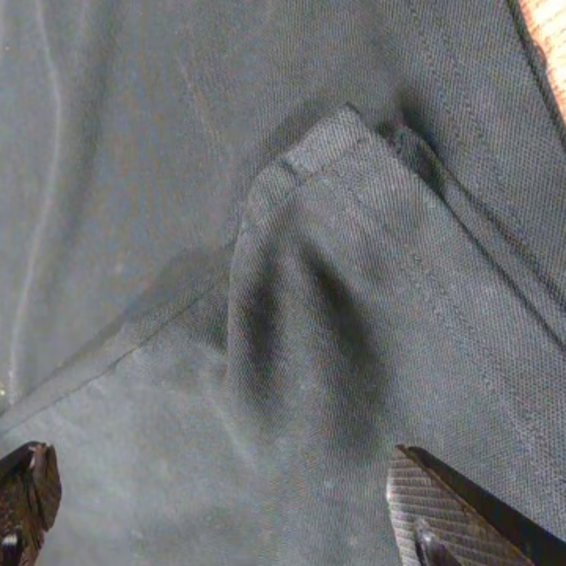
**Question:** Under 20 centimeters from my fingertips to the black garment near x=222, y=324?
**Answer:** Yes.

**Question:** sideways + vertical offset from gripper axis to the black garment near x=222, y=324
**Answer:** Left: 0.1 centimeters and down: 2.3 centimeters.

